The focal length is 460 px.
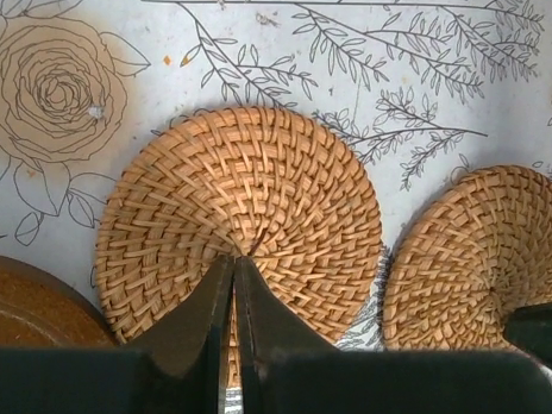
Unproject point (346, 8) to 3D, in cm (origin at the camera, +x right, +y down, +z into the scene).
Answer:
(2.3, -6.6, 15.6)

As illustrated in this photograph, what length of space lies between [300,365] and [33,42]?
126 millimetres

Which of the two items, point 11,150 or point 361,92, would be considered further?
point 361,92

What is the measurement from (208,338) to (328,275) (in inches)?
3.48

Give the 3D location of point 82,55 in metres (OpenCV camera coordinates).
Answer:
(-0.055, -0.043, 0.128)

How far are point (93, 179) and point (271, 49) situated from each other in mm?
69

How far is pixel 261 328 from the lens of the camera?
88 millimetres

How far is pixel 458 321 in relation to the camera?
19.6 cm

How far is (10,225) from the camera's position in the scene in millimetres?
129

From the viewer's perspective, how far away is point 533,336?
188mm

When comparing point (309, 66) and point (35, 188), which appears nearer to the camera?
point (35, 188)

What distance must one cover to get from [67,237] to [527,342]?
0.179 meters

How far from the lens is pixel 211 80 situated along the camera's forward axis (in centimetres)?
14.3

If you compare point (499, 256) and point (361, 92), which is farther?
point (499, 256)

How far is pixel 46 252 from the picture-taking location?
0.134 meters

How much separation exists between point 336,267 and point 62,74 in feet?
0.354

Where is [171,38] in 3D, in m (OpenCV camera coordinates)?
(-0.031, -0.050, 0.136)

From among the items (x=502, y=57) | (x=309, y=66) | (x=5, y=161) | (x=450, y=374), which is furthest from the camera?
(x=502, y=57)

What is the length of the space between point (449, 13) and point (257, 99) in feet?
0.263

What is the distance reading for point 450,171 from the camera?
186 millimetres

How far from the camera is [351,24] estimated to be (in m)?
0.157

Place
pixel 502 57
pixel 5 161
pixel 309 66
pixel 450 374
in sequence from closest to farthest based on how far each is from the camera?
pixel 450 374
pixel 5 161
pixel 309 66
pixel 502 57

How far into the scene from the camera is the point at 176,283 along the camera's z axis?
0.145 meters
